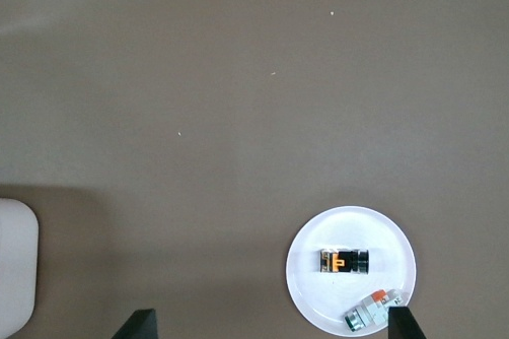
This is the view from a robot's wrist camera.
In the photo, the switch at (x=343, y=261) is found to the right of the gripper.
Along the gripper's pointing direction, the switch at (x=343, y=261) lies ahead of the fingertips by 37 centimeters.
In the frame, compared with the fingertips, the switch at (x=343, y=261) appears higher.
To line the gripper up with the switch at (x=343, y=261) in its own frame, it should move 8 centimeters right and 11 centimeters down.
